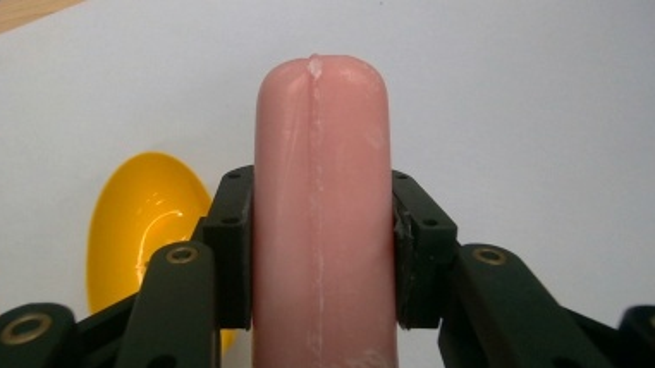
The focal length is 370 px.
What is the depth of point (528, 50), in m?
0.30
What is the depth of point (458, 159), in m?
0.27
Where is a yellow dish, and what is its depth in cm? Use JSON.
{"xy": [152, 205], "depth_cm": 21.8}
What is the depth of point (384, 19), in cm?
31.2
